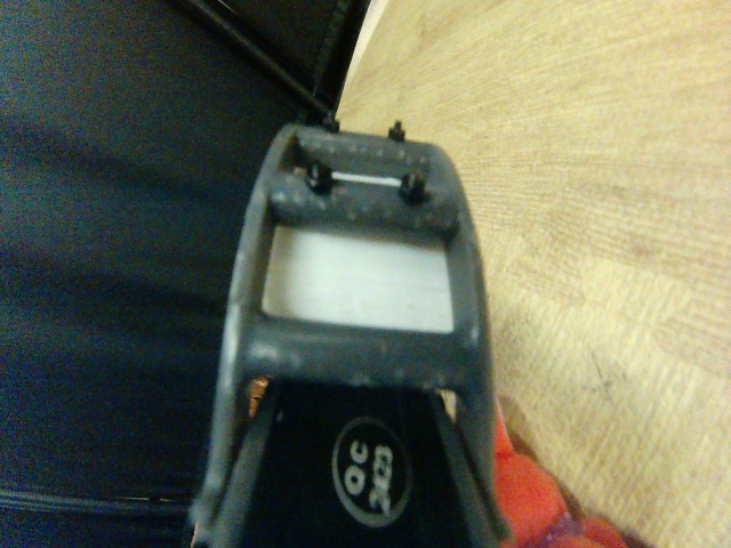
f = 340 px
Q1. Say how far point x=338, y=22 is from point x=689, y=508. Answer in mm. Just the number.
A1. 732

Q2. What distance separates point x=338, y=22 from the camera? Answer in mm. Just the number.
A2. 615

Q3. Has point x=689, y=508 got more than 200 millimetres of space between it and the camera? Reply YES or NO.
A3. NO

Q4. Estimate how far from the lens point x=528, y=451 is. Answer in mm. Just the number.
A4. 125

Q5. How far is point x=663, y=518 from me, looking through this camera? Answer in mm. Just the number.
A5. 83

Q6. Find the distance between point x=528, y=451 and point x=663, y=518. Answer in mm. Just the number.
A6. 45

